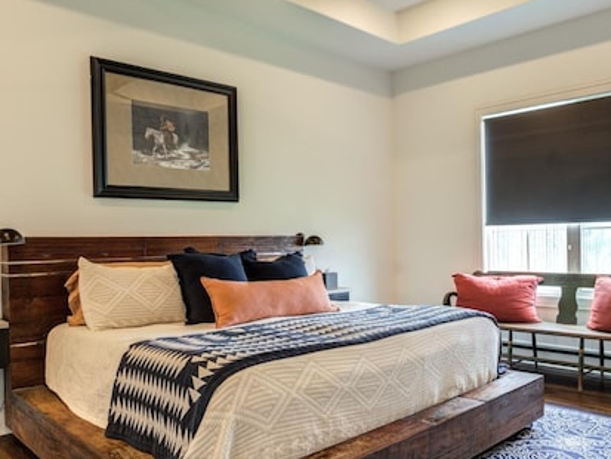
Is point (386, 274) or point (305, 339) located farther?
point (386, 274)

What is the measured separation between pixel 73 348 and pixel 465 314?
6.90ft

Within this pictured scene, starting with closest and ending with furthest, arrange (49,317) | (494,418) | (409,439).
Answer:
(409,439), (494,418), (49,317)

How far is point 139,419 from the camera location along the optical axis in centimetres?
211

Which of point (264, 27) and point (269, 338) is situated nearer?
point (269, 338)

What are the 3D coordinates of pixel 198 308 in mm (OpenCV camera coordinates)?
(-609, 460, 3171)

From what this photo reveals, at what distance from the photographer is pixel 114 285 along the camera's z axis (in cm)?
310

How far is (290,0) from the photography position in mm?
4045

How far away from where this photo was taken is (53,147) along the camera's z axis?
138 inches

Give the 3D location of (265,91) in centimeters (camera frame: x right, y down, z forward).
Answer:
(-32, -115, 459)

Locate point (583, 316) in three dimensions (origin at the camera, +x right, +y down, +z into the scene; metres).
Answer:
(2.24, 0.70, 4.14)

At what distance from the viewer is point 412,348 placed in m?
2.45

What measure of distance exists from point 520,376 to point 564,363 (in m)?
1.10

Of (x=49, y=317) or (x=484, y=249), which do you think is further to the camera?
(x=484, y=249)

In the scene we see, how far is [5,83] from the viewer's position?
11.0ft

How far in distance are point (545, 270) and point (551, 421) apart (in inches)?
69.8

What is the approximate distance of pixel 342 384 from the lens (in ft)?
6.86

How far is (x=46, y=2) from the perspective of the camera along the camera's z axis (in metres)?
3.48

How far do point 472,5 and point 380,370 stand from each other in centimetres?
333

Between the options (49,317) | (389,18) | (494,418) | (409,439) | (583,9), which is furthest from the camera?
(389,18)

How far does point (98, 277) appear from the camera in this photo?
122 inches

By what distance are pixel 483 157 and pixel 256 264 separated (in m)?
2.48

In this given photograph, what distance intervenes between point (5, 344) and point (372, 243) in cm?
331
